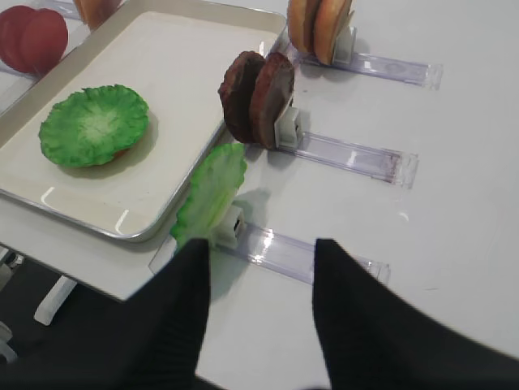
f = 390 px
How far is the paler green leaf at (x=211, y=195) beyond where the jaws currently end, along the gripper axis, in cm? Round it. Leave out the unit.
17
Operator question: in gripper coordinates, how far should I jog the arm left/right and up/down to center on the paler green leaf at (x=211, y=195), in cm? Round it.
4 left and 5 down
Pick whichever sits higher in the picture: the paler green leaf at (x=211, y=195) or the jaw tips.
the paler green leaf at (x=211, y=195)
